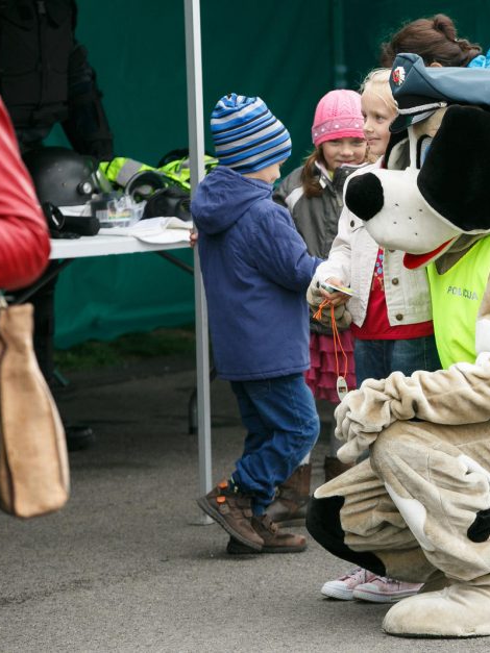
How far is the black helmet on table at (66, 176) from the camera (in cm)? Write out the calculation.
Edges: (25, 164), (97, 164)
True size ≈ 30.0 cm
Size in pixels = 97 − 25 = 72 px
Focal length ≈ 2260 px
Depth = focal length × true size ÷ size in pixels = 2260 × 30.0 ÷ 72 = 941.7 cm
